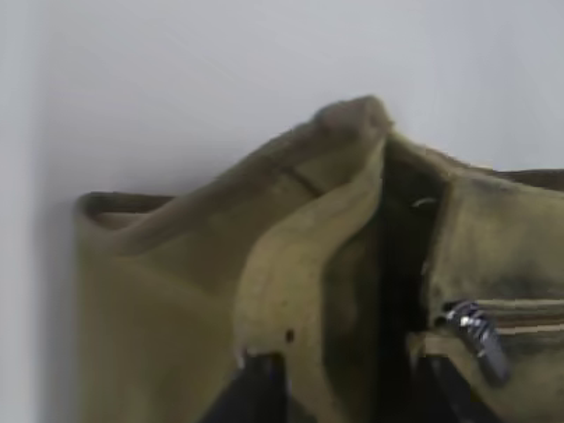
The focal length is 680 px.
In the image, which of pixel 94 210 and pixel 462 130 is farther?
pixel 462 130

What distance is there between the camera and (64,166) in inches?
13.25

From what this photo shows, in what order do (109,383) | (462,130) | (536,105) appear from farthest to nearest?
(536,105) > (462,130) > (109,383)

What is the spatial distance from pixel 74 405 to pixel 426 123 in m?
0.298

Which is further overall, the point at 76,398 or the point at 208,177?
the point at 208,177

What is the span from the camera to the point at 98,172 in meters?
0.345

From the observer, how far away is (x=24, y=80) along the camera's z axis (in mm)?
336

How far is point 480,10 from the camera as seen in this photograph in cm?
54.9

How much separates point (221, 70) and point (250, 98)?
2.3 centimetres

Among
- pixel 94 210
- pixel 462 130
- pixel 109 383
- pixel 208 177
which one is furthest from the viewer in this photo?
pixel 462 130

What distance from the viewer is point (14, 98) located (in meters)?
0.332

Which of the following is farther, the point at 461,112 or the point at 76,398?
the point at 461,112

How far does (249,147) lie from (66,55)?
0.347ft

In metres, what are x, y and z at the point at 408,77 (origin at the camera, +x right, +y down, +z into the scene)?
(0.090, -0.095, 0.483)

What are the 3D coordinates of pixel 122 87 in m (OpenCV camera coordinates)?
(-0.081, -0.064, 0.362)

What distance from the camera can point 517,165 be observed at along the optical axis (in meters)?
0.530

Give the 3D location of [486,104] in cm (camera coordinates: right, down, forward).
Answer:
(15.9, -8.4, 52.5)

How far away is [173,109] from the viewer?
37.6cm

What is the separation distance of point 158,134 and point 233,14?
96mm

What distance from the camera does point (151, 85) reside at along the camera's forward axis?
37.2 cm

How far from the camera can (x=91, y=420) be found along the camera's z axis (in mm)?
295

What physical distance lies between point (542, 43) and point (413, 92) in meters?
0.179

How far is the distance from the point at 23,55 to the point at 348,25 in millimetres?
213
